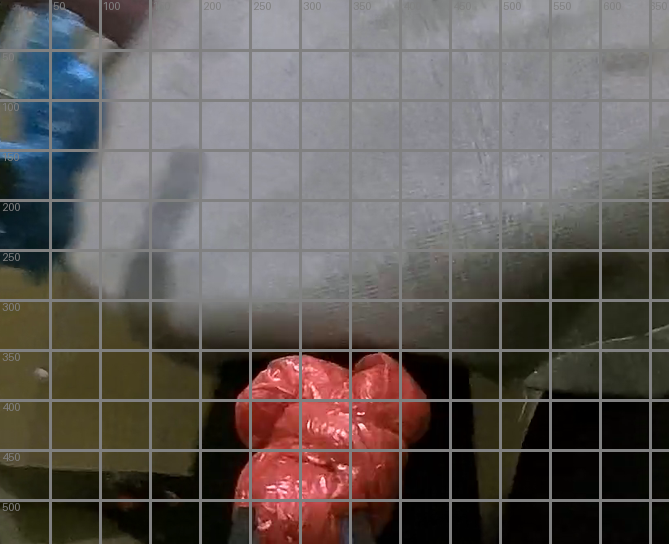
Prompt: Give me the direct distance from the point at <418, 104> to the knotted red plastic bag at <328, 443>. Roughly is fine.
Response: 5 inches.

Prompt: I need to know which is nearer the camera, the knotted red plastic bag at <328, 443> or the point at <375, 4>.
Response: The knotted red plastic bag at <328, 443>.

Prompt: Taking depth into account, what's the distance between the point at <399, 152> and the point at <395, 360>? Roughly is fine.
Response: 3 inches.

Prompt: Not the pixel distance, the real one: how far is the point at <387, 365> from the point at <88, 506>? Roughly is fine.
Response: 45 inches.

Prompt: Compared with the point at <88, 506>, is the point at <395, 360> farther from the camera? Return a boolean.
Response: False

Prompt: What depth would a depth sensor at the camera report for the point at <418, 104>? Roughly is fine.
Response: 7 inches.

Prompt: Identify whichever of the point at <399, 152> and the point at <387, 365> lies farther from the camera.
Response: The point at <399, 152>.

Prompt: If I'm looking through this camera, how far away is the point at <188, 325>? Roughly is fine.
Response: 9 inches.

